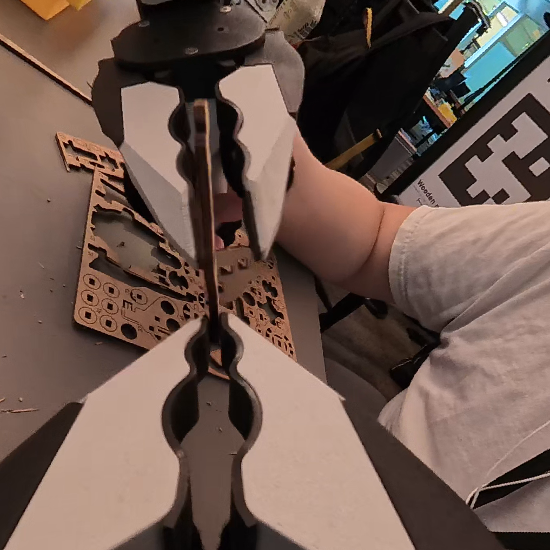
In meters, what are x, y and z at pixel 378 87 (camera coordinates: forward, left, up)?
(1.403, -0.274, 0.493)

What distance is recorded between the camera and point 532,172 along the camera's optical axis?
2.384 feet

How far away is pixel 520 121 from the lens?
75.1 cm

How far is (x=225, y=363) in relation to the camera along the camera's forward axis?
0.124 meters

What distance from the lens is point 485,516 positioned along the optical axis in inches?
11.92

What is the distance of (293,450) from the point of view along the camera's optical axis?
7.9 centimetres

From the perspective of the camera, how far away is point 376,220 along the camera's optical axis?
0.477 m

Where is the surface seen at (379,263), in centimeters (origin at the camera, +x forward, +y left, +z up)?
(47.6, -10.3, 0.3)

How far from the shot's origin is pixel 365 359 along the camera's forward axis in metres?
2.141

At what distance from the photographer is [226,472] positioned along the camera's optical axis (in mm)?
227

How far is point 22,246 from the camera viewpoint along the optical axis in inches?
8.87

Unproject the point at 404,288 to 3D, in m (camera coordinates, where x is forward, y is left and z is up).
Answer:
(0.454, -0.124, -0.022)
